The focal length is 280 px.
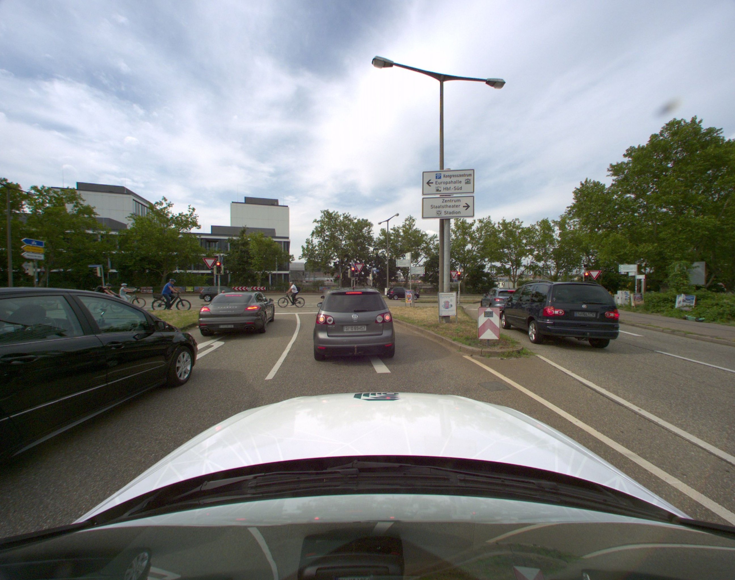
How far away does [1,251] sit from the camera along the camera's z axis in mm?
29161

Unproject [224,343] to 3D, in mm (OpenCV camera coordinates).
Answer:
(-4206, 1540, 7811)

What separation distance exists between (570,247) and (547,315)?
62.1m

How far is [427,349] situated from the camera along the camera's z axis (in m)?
6.84

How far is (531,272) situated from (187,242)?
217 feet

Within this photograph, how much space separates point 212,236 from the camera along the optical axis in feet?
186

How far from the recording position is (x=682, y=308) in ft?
49.6

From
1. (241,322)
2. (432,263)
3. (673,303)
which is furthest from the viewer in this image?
(432,263)

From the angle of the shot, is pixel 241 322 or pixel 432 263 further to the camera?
pixel 432 263

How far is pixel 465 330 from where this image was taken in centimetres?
830

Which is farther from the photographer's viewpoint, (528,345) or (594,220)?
(594,220)

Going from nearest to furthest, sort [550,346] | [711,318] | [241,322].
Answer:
[550,346], [241,322], [711,318]

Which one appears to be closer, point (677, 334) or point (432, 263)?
point (677, 334)

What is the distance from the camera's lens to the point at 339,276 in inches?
1699

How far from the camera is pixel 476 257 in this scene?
48.5 metres

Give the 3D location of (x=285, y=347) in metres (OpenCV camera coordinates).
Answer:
(-2.24, 1.52, 7.09)

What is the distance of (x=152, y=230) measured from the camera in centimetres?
3408

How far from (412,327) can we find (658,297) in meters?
18.1

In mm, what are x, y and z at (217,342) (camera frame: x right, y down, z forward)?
(-4416, 1531, 7835)

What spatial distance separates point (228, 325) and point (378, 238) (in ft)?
134

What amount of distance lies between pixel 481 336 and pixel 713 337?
884 cm

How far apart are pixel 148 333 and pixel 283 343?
4037 millimetres

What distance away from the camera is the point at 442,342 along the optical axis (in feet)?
24.5
